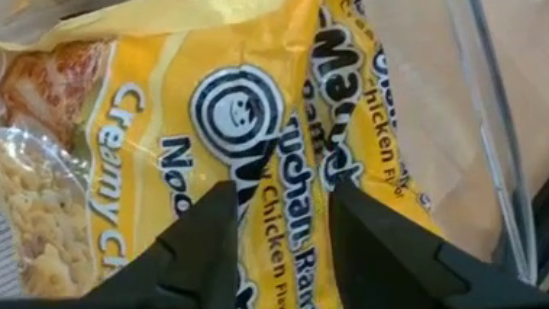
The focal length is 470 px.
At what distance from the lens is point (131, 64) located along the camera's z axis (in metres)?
0.114

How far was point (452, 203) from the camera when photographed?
0.876 feet

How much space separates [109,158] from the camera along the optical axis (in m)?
0.115

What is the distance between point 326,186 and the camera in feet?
0.449

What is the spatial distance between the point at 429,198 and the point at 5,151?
0.209 meters

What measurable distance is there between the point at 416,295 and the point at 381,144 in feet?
0.275

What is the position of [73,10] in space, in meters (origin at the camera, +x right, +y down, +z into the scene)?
(-0.081, -0.058, 0.181)

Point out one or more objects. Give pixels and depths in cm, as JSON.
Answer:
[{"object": "yellow packet", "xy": [219, 115], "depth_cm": 11.3}]

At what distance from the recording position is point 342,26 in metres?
0.135

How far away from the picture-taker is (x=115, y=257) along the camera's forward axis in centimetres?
11.8

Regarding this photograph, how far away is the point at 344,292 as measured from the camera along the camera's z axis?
96mm

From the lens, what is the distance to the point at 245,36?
4.47 inches

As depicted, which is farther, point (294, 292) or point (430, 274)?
point (294, 292)

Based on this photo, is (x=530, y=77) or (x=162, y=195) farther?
(x=530, y=77)

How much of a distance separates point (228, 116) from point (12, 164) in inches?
2.57

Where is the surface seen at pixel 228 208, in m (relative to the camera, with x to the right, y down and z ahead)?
(-0.009, 0.010, 0.088)

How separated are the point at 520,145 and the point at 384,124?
0.171 meters

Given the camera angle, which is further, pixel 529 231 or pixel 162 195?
pixel 529 231
